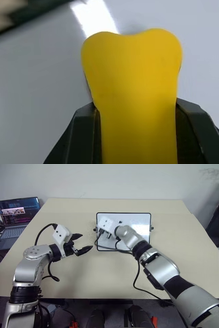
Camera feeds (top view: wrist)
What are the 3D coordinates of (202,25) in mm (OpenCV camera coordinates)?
(41, -25, 113)

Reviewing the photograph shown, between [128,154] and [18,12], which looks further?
[18,12]

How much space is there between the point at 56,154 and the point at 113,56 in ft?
0.128

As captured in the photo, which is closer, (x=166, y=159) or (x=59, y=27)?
(x=166, y=159)

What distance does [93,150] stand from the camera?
69mm

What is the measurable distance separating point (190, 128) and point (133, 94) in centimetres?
2.2

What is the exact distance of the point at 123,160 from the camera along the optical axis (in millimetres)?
88

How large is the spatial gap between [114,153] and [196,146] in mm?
29

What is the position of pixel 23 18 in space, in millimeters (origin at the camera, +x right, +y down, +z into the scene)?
(-37, -28, 113)

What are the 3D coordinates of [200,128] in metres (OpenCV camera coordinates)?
(0.026, 0.013, 0.075)

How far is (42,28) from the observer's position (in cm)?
11.2

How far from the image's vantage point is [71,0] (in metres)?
0.115

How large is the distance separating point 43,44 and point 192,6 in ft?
0.219

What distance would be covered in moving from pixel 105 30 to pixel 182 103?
0.154ft

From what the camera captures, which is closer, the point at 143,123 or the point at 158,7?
the point at 143,123

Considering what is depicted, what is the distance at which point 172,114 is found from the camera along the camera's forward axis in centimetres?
8.9

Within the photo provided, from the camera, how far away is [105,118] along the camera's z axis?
3.52 inches

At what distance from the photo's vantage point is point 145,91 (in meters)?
0.090

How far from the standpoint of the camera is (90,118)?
0.083 metres

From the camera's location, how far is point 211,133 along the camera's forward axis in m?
0.072
